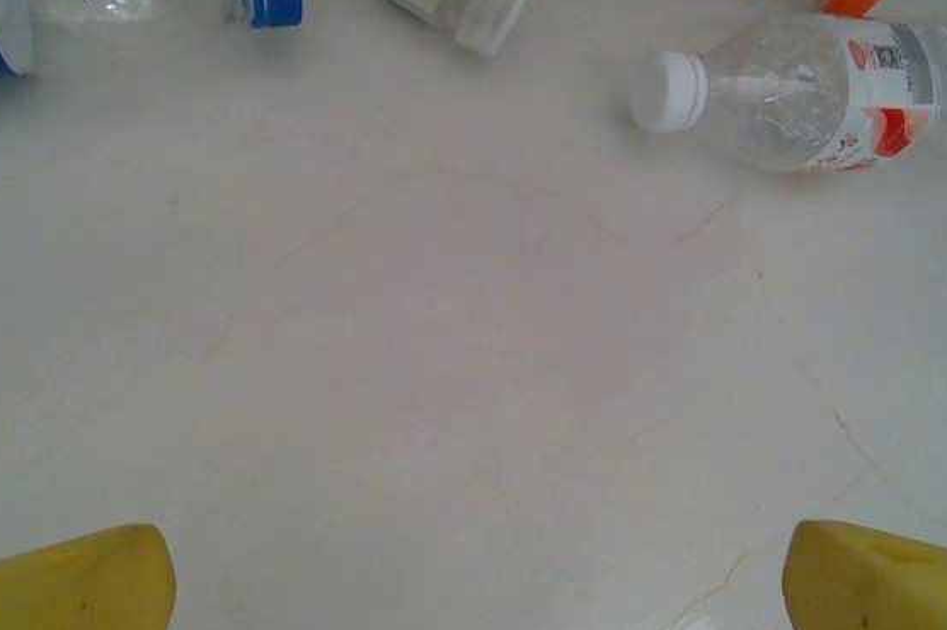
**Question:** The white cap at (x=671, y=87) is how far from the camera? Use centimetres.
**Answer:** About 26.3 centimetres

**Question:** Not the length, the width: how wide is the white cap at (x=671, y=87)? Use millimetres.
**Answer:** About 30 millimetres

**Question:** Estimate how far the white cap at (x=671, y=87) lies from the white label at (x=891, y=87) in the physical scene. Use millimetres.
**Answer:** About 94 millimetres

